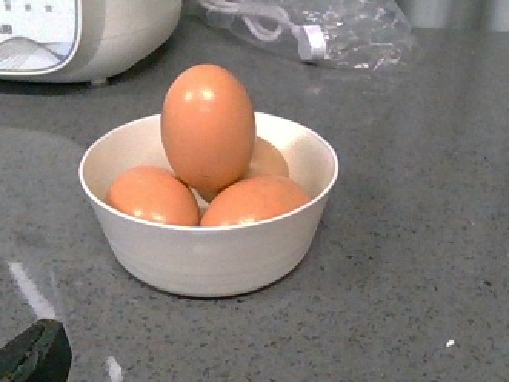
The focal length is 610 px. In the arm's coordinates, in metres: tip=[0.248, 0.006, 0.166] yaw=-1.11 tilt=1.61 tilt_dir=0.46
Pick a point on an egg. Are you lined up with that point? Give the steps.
Egg: at (209, 128)
Where the gripper would land, going straight down: below the image
Offset right in the image ≈ -0.030 m
Offset up in the image ≈ 0.171 m
Image right, in the arm's axes = (cos(yaw), sin(yaw)) = (cos(-1.11), sin(-1.11)) = (0.445, -0.896)
Image up, in the arm's axes = (-sin(yaw), cos(yaw)) = (0.896, 0.445)
Move = offset right · image right + offset up · image up = -0.030 · (0.445, -0.896) + 0.171 · (0.896, 0.445) = (0.140, 0.103) m
New position = tip + move = (0.248, 0.006) + (0.140, 0.103) = (0.388, 0.109) m
Distance to move = √(0.140² + 0.103²) = 0.174 m
Lined up (within 0.02 m)? 0.174 ≥ 0.02, so no
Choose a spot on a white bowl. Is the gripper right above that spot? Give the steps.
White bowl: at (212, 262)
Where the gripper would land, going straight down: below the image
Offset right in the image ≈ -0.029 m
Offset up in the image ≈ 0.134 m
Image right, in the arm's axes = (cos(yaw), sin(yaw)) = (cos(-1.11), sin(-1.11)) = (0.445, -0.896)
Image up, in the arm's axes = (-sin(yaw), cos(yaw)) = (0.896, 0.445)
Move = offset right · image right + offset up · image up = -0.029 · (0.445, -0.896) + 0.134 · (0.896, 0.445) = (0.107, 0.086) m
New position = tip + move = (0.248, 0.006) + (0.107, 0.086) = (0.355, 0.092) m
Distance to move = √(0.107² + 0.086²) = 0.137 m
Lined up (within 0.02 m)? 0.137 ≥ 0.02, so no
